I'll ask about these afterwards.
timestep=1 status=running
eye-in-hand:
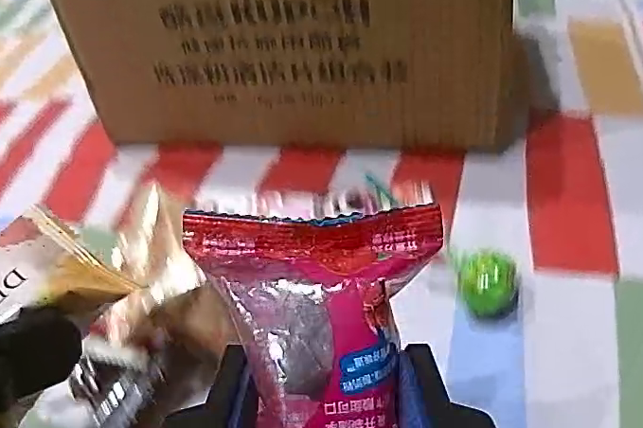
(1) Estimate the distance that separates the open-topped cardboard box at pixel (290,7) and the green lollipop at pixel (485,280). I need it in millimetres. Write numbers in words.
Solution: one hundred forty-four millimetres
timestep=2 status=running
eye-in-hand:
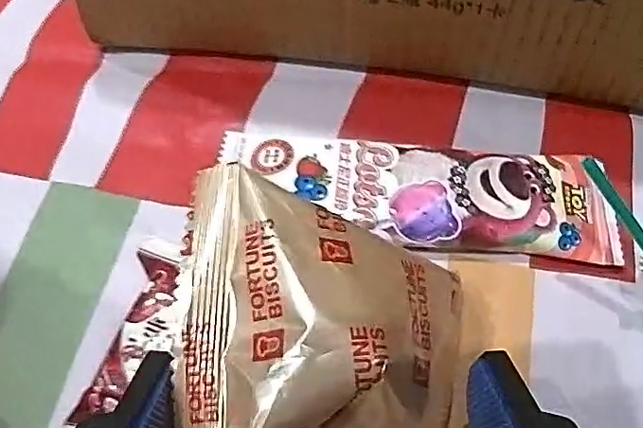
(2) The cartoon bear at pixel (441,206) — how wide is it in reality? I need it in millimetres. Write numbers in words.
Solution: eighteen millimetres
